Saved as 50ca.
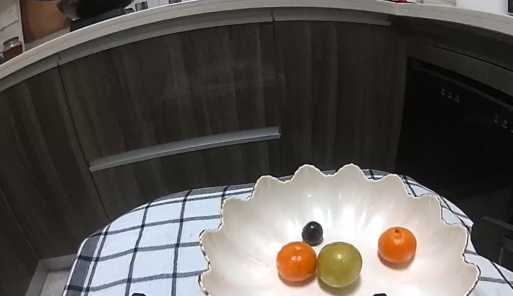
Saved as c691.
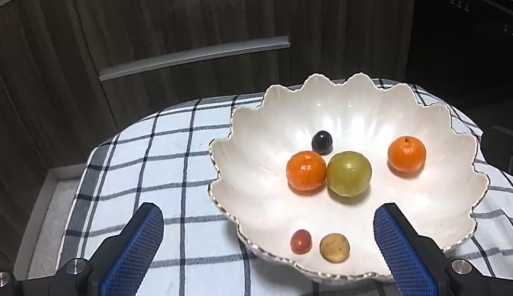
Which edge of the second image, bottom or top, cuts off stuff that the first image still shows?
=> top
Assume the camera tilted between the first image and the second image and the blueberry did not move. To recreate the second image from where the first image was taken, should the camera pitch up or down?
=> down
